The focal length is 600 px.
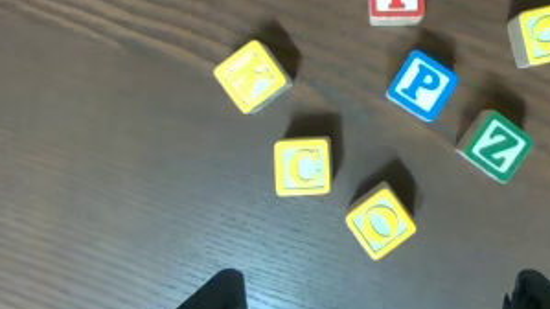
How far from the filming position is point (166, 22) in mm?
369

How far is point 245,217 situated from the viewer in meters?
0.370

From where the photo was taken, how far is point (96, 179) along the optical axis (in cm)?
38.2

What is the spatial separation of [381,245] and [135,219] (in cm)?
15.0

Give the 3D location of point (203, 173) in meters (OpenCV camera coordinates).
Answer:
(-0.041, 0.011, 0.372)

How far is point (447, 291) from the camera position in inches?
13.98

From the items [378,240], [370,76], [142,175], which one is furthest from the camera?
[142,175]

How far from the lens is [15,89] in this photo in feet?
1.264

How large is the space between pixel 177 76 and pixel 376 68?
0.119m

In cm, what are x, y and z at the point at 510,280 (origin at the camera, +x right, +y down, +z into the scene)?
(14.1, 7.6, 34.9)

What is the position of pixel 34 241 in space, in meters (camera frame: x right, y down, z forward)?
(-0.141, 0.051, 0.390)

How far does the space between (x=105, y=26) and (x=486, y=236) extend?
261mm

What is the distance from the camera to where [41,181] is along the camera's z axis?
1.269ft

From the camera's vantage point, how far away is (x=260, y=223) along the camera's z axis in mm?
369

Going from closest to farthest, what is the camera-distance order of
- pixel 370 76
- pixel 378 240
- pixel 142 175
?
1. pixel 378 240
2. pixel 370 76
3. pixel 142 175

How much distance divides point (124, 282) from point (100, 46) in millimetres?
142

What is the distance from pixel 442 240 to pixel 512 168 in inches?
2.55

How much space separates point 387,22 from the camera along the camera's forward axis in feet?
1.098

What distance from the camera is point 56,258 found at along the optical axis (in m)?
0.389

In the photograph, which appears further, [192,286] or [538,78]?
[192,286]

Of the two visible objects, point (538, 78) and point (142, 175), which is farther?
point (142, 175)

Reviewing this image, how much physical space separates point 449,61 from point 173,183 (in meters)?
0.180

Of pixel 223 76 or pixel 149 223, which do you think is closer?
pixel 223 76
